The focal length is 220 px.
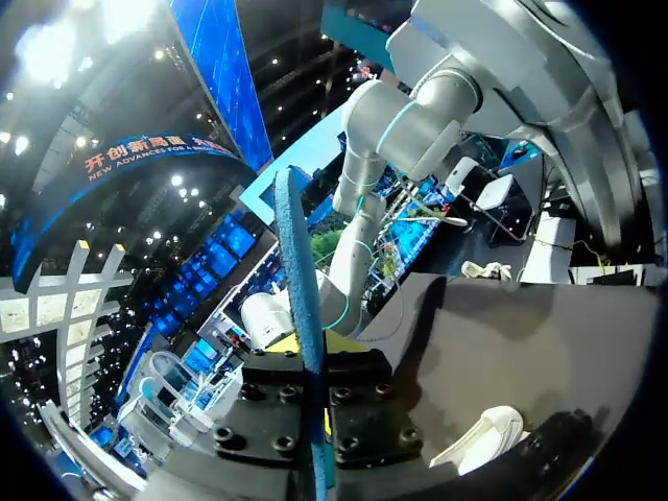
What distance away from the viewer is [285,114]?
5.644 meters

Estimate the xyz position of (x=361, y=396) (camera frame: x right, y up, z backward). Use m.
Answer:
(0.013, -0.054, -0.068)

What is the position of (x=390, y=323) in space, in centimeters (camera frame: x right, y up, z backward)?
(25.3, -28.9, -81.5)

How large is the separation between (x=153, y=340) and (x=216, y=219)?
469.5 cm

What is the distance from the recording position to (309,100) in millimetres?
5778

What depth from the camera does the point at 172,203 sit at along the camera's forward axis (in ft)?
14.838

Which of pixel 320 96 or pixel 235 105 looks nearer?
pixel 235 105

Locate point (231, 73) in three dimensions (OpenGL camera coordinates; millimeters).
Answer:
(-1811, 3346, -2894)

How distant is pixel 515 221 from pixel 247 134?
5.541m

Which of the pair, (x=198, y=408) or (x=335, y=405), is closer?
(x=335, y=405)

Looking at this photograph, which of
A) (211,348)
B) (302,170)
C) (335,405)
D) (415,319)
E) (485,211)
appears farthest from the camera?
(211,348)

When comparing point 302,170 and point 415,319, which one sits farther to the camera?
point 302,170

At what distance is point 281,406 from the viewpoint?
0.063 m

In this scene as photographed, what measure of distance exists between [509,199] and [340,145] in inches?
78.69

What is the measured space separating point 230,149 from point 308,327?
591.7cm

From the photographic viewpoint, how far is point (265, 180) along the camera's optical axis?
7.280 feet

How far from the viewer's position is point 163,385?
3.357 metres

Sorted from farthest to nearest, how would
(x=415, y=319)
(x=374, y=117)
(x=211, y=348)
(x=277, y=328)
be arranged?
(x=211, y=348)
(x=415, y=319)
(x=277, y=328)
(x=374, y=117)

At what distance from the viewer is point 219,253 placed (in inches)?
243.09

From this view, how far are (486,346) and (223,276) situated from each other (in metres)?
6.760

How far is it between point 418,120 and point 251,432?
0.364 meters

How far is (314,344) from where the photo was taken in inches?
3.24

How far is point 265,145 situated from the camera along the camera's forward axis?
5465mm
